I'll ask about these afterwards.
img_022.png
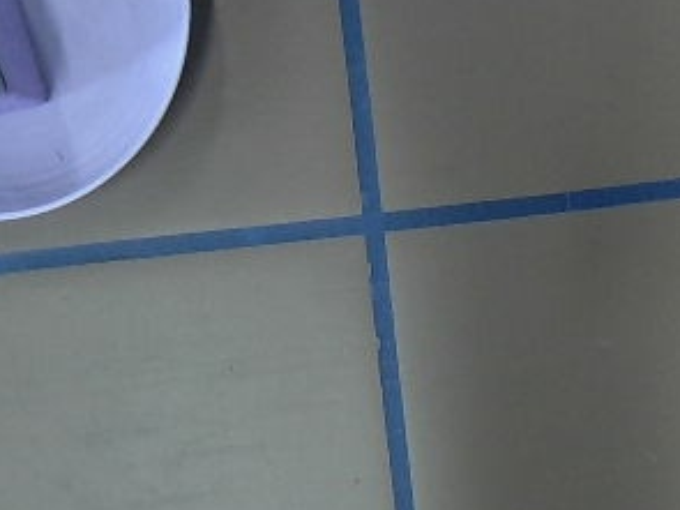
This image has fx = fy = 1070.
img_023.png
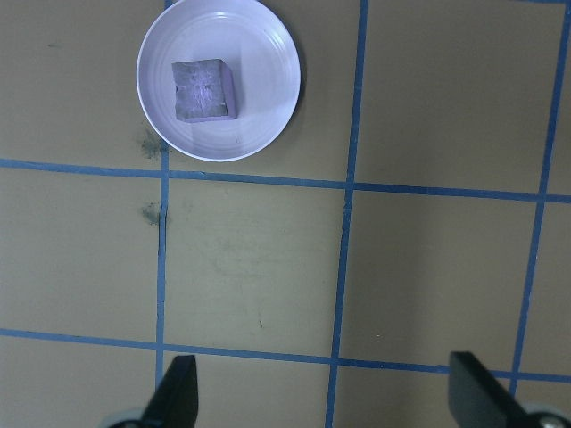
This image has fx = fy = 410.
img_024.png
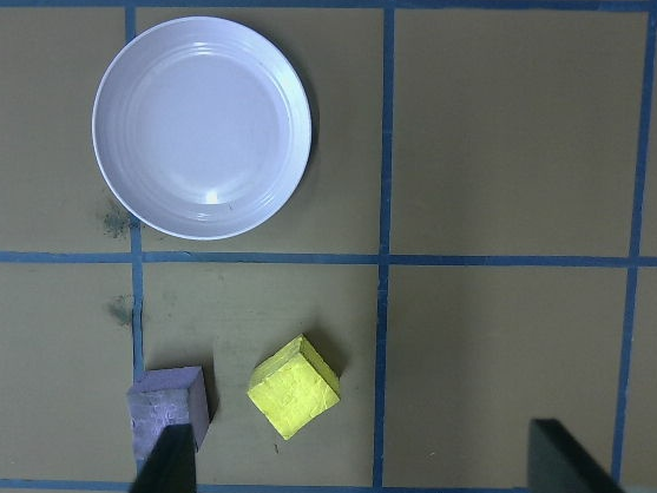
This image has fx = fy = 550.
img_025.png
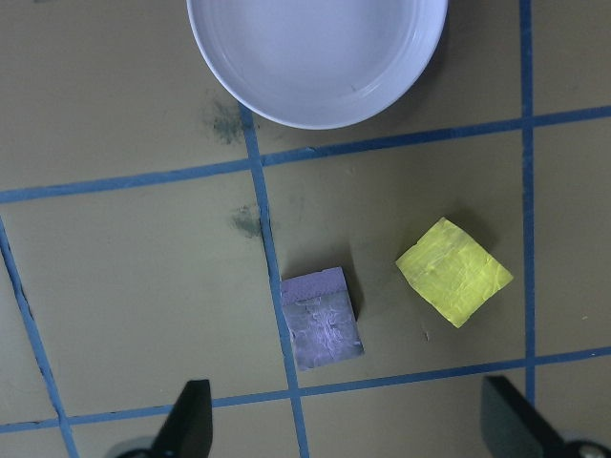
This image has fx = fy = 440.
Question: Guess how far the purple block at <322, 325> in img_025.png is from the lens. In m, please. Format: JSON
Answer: {"value_m": 0.370}

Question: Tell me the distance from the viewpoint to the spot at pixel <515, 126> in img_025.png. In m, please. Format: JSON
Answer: {"value_m": 0.388}

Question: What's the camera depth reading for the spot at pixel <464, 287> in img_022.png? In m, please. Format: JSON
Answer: {"value_m": 0.536}

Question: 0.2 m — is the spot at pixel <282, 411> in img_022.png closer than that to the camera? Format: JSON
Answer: {"value": false}

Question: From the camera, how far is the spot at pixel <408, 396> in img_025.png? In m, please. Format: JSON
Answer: {"value_m": 0.454}

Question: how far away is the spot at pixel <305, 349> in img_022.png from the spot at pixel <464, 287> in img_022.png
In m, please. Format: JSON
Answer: {"value_m": 0.087}

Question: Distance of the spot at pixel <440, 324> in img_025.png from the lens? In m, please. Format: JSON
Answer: {"value_m": 0.435}

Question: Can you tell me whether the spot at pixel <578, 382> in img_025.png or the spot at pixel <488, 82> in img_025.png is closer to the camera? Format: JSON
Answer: {"value": "spot at pixel <488, 82> in img_025.png"}

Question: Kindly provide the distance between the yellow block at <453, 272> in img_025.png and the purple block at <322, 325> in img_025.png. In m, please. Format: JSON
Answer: {"value_m": 0.117}

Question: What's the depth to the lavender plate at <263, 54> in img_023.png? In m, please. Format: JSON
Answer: {"value_m": 0.510}

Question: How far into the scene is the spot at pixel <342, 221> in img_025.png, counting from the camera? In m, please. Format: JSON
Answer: {"value_m": 0.407}

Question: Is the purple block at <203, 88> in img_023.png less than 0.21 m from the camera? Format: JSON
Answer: {"value": false}

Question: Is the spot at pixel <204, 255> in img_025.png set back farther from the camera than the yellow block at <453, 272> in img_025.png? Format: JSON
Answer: {"value": true}

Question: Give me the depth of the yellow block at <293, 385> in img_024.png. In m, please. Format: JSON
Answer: {"value_m": 0.487}

